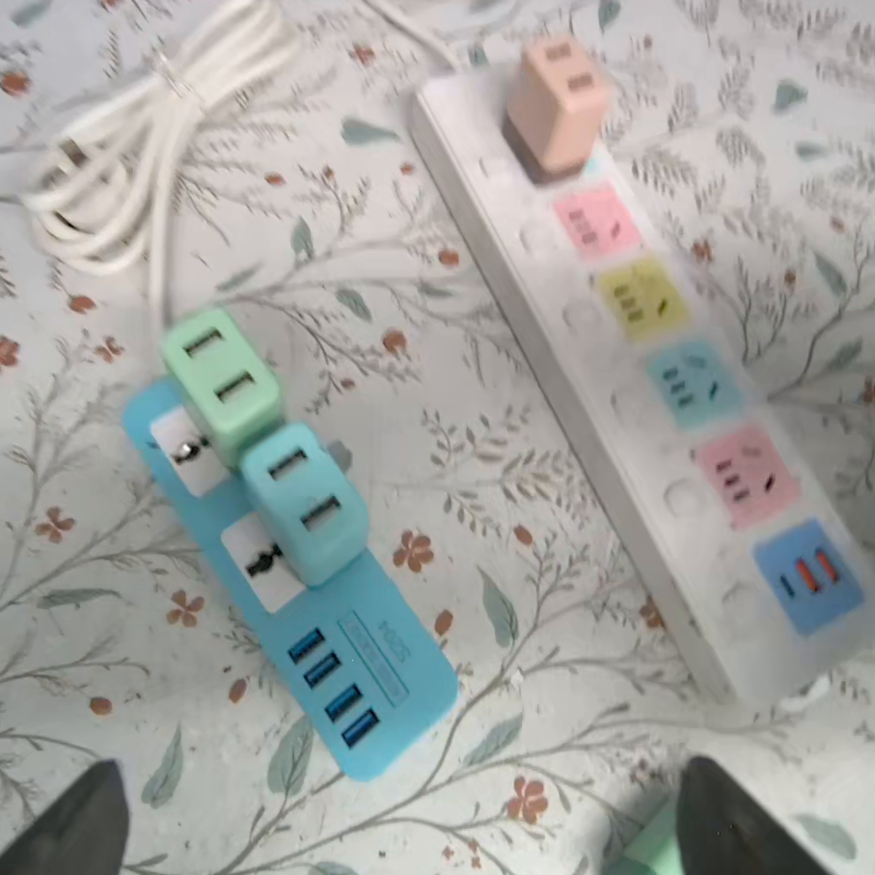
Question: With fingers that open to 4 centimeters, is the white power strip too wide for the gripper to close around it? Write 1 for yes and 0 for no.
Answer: 1

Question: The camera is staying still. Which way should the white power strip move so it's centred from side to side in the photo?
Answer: left

